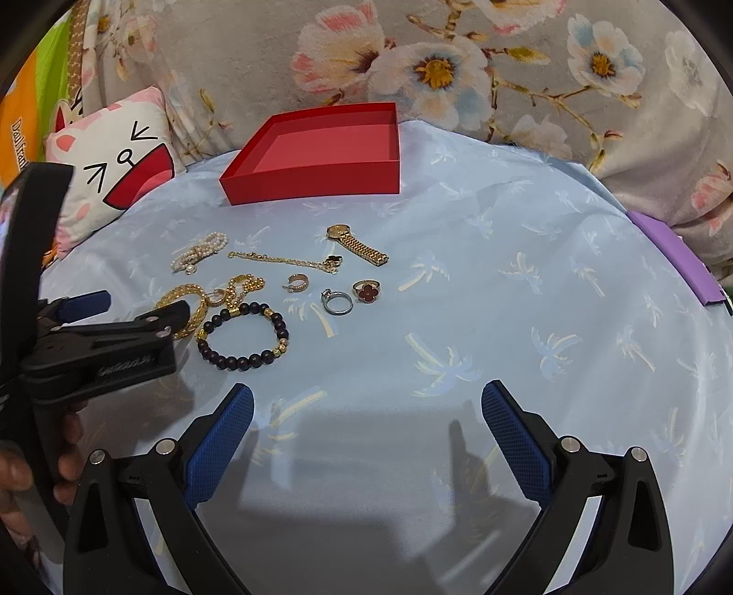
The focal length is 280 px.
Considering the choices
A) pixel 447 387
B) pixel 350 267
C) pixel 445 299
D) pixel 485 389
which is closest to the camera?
pixel 485 389

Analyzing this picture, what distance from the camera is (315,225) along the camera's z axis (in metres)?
0.289

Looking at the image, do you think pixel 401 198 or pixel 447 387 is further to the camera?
pixel 401 198

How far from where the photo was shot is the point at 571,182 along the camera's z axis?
13.30 inches

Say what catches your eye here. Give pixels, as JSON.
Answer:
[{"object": "cat pillow", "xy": [114, 169]}]

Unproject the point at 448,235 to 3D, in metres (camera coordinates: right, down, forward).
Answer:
(0.078, -0.071, 0.263)

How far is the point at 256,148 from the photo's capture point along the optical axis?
0.406 metres

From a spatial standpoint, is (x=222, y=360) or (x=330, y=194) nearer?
(x=222, y=360)

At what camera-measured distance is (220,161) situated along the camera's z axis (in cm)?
48.5

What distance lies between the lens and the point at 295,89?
414mm

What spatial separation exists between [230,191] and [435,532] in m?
0.404

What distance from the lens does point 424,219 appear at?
11.31 inches

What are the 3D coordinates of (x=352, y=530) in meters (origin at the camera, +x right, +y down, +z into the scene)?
(-0.007, 0.101, 0.099)

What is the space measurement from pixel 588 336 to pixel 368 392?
0.561ft

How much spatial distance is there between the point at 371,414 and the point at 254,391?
0.069 meters

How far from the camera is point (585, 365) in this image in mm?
151

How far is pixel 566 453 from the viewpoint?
58 millimetres

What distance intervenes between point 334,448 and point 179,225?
374 mm
